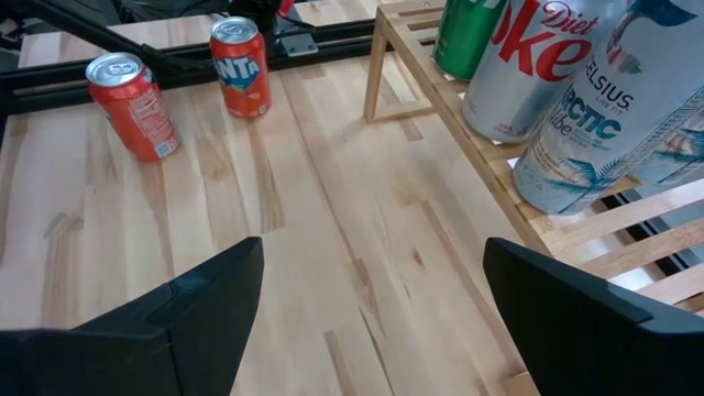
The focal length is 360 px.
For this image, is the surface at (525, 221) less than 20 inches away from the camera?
Yes.

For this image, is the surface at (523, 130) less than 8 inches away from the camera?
No.

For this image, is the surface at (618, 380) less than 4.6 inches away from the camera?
Yes.

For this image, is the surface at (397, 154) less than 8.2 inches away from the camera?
No.

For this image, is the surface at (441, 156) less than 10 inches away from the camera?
No.

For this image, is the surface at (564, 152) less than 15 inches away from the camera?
Yes.

